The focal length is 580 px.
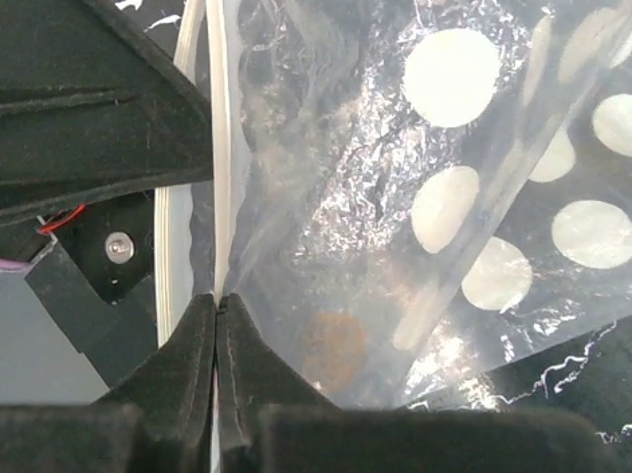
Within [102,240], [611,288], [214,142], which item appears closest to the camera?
[214,142]

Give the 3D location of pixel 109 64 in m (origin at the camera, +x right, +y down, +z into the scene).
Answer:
(-0.045, -0.038, 0.122)

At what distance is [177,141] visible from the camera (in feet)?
0.455

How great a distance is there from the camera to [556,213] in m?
0.286

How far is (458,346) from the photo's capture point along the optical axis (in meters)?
0.307

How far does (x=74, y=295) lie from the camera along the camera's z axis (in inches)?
14.22

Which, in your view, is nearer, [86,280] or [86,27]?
[86,27]

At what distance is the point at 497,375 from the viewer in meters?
0.308

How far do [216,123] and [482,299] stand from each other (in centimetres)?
20.0

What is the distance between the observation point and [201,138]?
0.142 metres

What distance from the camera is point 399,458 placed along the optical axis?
1.33 inches

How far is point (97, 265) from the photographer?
35.4 cm

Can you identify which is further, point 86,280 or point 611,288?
point 86,280

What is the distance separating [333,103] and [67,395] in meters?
0.260

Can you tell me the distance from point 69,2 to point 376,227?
8.43 inches

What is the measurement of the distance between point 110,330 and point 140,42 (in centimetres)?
27.3

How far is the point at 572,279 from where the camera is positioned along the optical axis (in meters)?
0.291

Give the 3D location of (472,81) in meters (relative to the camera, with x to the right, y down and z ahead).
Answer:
(0.072, -0.073, 0.286)

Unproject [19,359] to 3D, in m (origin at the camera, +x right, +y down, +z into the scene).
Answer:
(-0.207, 0.087, 0.380)

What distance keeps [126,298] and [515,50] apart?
0.253 m

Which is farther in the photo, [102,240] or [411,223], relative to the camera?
[102,240]

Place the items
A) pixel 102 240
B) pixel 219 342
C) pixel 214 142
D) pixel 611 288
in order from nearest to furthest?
pixel 219 342, pixel 214 142, pixel 611 288, pixel 102 240

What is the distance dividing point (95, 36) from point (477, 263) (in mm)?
224
